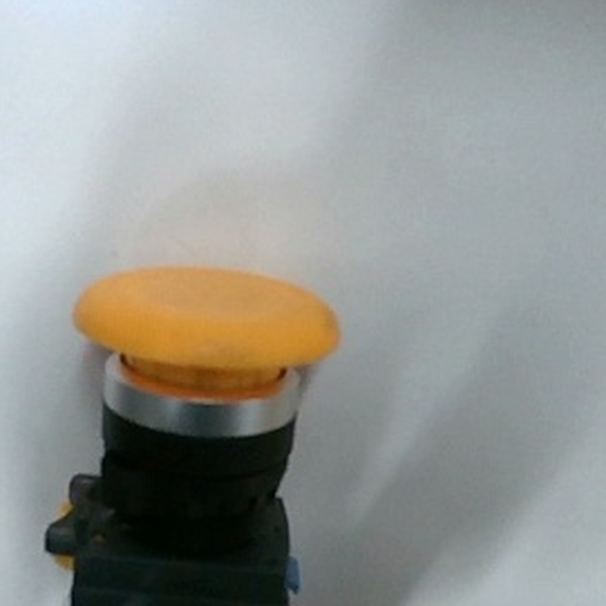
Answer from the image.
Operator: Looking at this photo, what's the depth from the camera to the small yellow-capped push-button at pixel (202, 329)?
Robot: Its depth is about 12.4 cm.
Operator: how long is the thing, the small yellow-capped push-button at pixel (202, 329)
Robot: 4.0 cm.
